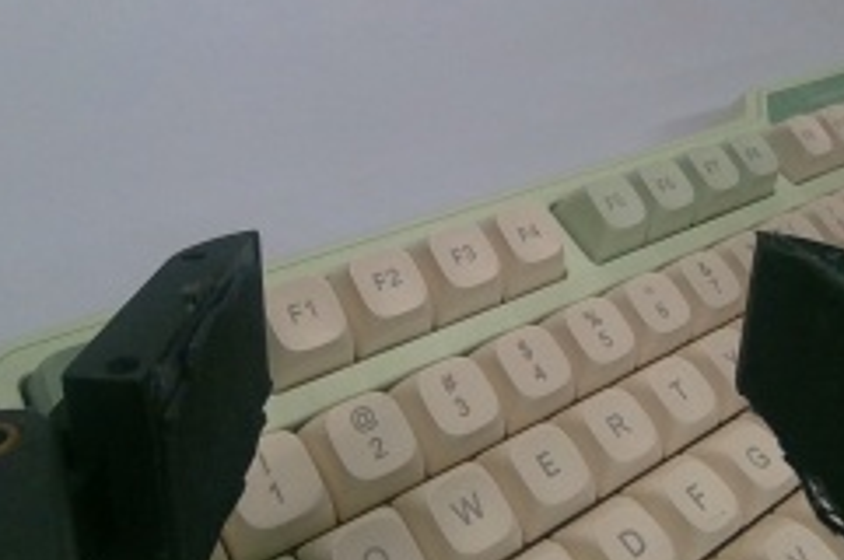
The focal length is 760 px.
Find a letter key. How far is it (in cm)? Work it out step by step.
Pixel: (527, 467)
Edge pixels: (519, 434), (566, 516)
Size in pixels = sqrt((566 - 519)^2 + (516 - 434)^2) = 95 px
Physical size: about 1.7 cm
Depth = focal length * physical size / size in pixels = 760 * 1.7 / 95 = 13.6 cm
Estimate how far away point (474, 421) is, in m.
0.14
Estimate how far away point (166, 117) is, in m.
0.23
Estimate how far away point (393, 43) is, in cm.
27.9
